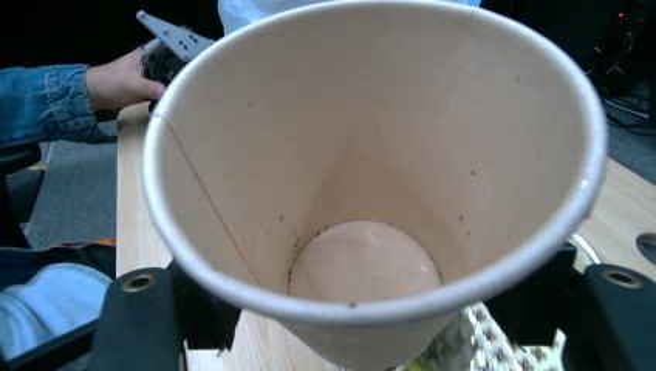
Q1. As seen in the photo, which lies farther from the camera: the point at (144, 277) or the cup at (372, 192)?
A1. the cup at (372, 192)

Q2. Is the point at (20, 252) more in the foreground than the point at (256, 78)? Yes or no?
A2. no

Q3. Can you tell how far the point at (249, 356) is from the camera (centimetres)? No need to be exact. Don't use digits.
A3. twenty-eight centimetres

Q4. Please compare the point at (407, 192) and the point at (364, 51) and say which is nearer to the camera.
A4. the point at (364, 51)

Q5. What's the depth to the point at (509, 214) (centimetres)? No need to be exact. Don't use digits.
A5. eight centimetres

